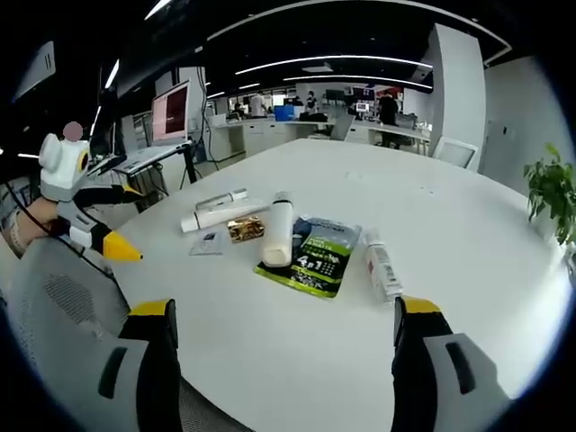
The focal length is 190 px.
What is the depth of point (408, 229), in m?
0.306
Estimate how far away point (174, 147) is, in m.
0.543
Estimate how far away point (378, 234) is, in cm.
26.1
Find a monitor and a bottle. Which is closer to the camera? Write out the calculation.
Monitor: pixel (168, 105), depth ≈ 56.7 cm
Bottle: pixel (276, 243), depth ≈ 24.7 cm
Compare the depths: 24.7 < 56.7
Closer to the camera: bottle
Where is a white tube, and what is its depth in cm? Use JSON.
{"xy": [211, 216], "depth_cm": 34.7}
